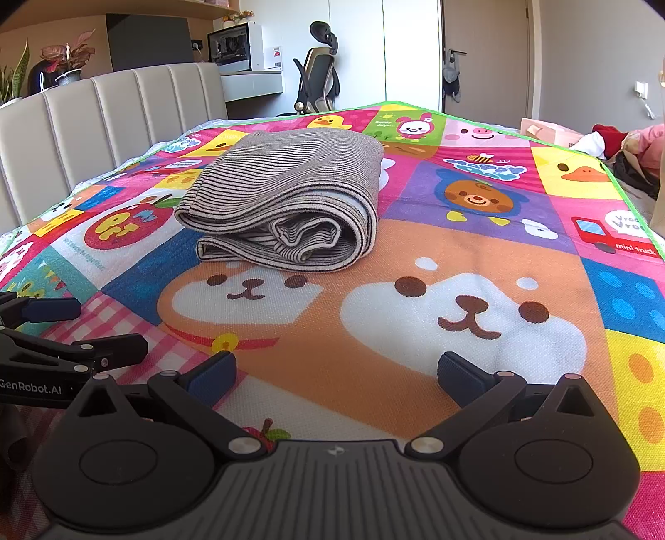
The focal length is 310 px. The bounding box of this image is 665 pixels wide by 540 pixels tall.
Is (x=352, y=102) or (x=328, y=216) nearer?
(x=328, y=216)

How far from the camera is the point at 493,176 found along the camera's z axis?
16.59 inches

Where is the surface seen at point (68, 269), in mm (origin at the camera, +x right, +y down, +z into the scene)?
(-286, -13, 241)

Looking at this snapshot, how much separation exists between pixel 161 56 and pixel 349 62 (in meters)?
1.245

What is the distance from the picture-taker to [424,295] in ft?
0.645

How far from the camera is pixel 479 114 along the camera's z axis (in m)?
2.158

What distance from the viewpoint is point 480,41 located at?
1.761 m

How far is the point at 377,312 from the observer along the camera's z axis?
0.186m

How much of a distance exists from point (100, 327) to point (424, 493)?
0.774ft

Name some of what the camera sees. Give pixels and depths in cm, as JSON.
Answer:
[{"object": "padded beige headboard", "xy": [104, 125], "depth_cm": 65.6}, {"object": "office chair", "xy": [320, 79], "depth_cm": 163.9}, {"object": "colourful cartoon mat", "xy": [478, 233], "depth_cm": 25.7}, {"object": "grey striped garment", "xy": [291, 200], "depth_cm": 20.6}]

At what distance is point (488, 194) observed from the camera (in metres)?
0.326

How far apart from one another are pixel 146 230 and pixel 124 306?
13.4cm

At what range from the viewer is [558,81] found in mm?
1511

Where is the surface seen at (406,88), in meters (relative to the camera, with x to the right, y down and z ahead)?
(0.485, -1.326, 1.795)

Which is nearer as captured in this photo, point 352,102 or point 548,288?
point 548,288

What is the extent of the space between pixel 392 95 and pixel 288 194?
2.098 metres

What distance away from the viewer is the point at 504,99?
2.027m

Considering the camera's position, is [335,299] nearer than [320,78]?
Yes
